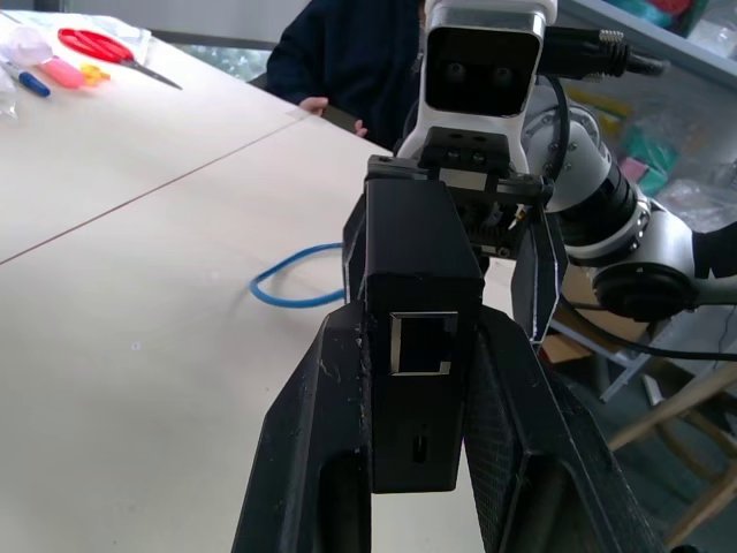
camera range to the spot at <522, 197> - 0.161 metres.
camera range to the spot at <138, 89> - 0.555 metres.
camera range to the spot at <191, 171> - 0.448 metres.
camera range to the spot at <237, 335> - 0.304 metres.
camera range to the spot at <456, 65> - 0.156 metres.
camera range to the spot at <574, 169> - 0.268 metres.
